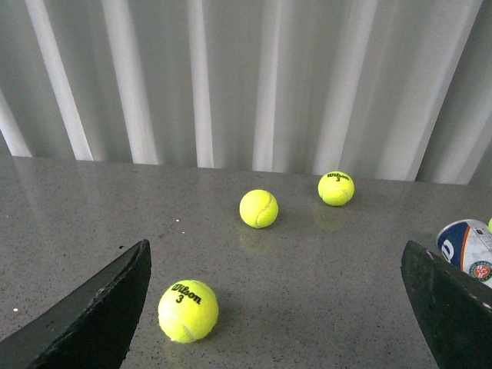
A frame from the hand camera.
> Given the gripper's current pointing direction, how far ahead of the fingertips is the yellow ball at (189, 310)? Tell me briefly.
The axial distance from the jaws to the yellow ball at (189, 310) is 137 millimetres.
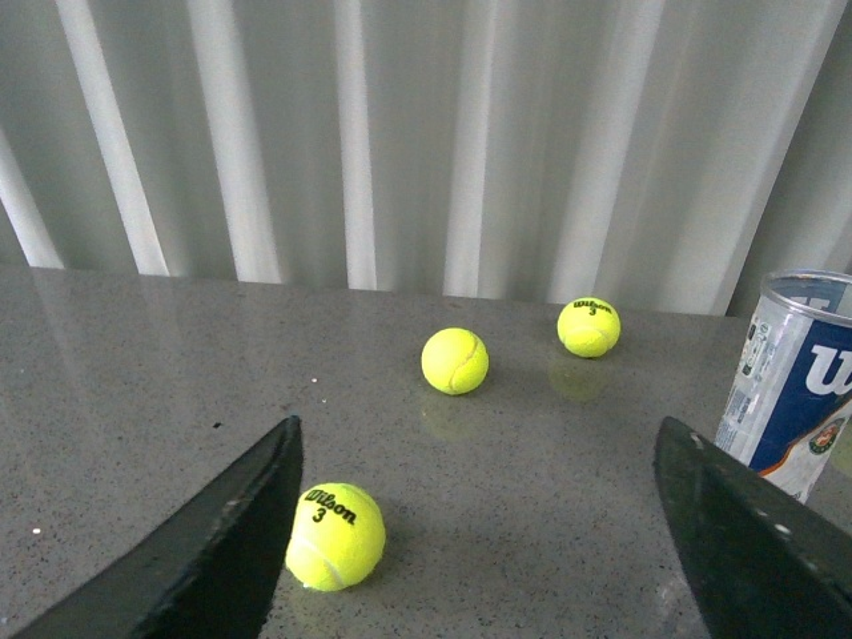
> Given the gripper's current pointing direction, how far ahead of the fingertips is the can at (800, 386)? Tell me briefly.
The axial distance from the jaws to the can at (800, 386) is 172 millimetres.
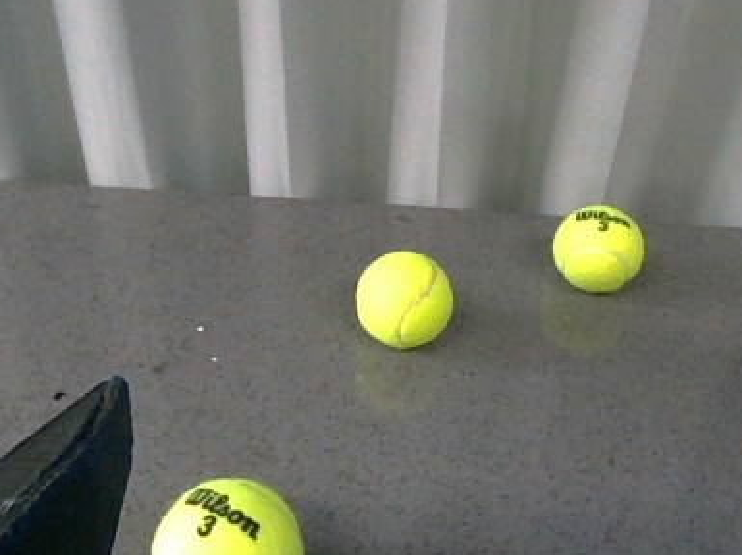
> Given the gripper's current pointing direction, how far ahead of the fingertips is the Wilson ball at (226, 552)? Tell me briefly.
The axial distance from the jaws to the Wilson ball at (226, 552) is 137 millimetres.
